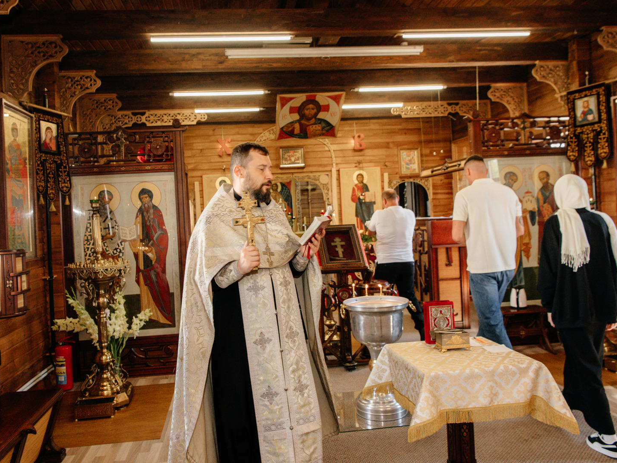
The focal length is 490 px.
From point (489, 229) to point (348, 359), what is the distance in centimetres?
191

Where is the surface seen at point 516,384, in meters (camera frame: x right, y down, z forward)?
(0.95, 0.70, 2.22)

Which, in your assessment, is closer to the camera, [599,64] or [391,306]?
[391,306]

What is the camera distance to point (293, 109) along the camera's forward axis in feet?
24.9

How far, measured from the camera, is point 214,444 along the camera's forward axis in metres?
2.39

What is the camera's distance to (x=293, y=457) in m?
2.28

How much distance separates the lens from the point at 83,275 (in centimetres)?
403

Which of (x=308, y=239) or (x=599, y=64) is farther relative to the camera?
(x=599, y=64)

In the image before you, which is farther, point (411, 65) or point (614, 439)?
point (411, 65)

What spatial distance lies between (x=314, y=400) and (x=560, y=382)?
9.05 ft

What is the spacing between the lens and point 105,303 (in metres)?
4.18

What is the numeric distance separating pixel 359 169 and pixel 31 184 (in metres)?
7.40

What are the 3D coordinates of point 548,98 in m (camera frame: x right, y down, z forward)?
(3.51, -1.94, 7.09)

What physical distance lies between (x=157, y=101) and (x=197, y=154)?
2.44m

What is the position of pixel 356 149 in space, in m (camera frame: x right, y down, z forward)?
(1.09, -1.85, 10.98)

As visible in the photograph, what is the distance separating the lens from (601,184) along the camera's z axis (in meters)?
5.58

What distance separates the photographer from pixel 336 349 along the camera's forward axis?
5.06 metres

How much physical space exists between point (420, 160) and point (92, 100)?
6980 mm

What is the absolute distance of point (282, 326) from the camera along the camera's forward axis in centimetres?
236

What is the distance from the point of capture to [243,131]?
35.9 ft

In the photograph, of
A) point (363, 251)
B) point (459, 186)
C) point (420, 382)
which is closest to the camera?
point (420, 382)

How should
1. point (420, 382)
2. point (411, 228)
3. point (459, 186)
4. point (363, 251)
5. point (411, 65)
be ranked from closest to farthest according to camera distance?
point (420, 382) → point (363, 251) → point (411, 228) → point (411, 65) → point (459, 186)

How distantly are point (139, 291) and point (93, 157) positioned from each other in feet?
4.92
